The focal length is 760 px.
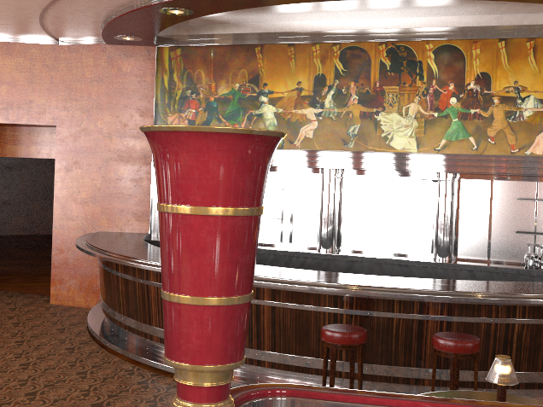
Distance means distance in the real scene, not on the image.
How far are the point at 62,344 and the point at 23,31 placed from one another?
13.5 ft

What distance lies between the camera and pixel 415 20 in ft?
29.1

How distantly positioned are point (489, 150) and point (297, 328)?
3.61 metres

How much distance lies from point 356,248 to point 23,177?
13744 millimetres

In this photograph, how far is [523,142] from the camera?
8.55 meters

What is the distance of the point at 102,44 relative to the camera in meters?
10.0

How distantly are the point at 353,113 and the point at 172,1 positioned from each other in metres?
2.88

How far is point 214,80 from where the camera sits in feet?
32.2

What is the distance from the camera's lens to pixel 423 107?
892 cm

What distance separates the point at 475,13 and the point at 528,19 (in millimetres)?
570

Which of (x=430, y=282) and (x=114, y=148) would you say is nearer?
(x=430, y=282)

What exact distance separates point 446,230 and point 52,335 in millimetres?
4653

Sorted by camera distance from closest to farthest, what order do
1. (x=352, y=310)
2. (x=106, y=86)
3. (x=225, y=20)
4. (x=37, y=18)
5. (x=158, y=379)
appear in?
1. (x=352, y=310)
2. (x=158, y=379)
3. (x=37, y=18)
4. (x=225, y=20)
5. (x=106, y=86)

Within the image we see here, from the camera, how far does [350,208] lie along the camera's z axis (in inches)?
372

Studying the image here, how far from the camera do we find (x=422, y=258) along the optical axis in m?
9.04

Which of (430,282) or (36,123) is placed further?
(36,123)

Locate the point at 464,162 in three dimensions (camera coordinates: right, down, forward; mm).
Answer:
(2218, -474, 8750)

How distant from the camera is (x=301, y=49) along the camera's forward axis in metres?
9.41

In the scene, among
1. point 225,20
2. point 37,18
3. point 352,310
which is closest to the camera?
point 352,310

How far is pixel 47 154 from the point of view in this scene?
10.9 m

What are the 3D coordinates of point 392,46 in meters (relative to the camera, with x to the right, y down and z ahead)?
(1.44, -1.88, 9.02)

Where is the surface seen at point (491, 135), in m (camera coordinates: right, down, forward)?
(2.51, -0.78, 8.67)

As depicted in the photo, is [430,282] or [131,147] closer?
[430,282]
